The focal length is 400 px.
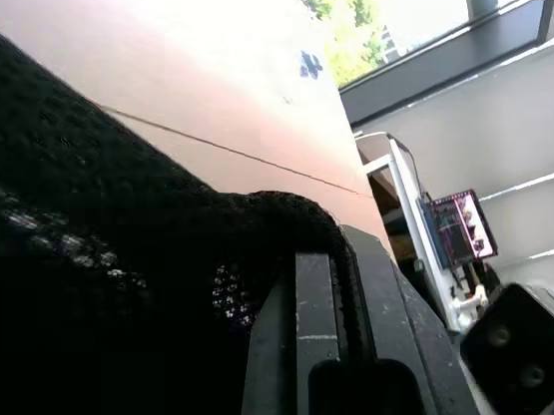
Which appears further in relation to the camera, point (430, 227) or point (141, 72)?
point (430, 227)

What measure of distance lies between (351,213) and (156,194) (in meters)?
0.483

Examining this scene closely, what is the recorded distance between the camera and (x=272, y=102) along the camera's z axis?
43.0 centimetres

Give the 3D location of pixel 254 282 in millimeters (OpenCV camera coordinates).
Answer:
(-5, 17, 88)

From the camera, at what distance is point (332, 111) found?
2.121 ft

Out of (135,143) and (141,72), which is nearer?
(135,143)

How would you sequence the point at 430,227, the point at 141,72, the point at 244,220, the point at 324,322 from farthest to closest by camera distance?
the point at 430,227 → the point at 141,72 → the point at 244,220 → the point at 324,322

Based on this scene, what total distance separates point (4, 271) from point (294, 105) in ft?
1.427

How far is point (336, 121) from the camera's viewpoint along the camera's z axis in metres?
0.654

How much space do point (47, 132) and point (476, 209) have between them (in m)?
1.678

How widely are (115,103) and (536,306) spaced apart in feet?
0.725

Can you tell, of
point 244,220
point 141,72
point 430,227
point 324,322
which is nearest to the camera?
point 324,322

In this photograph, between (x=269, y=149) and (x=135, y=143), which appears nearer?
(x=135, y=143)

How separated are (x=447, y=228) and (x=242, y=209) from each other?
5.385 feet

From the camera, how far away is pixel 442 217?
1.590m

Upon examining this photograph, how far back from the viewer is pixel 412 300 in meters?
0.068

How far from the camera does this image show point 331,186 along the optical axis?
20.46 inches

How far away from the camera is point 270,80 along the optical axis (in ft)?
1.456

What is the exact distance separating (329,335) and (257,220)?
0.033 meters

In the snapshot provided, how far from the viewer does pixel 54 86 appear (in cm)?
10.2

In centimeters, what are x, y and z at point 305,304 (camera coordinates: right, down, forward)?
(0.5, 1.6, 6.5)

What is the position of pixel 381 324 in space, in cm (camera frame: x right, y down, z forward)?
(1.7, 1.9, 6.3)

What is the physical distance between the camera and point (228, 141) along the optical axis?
315mm
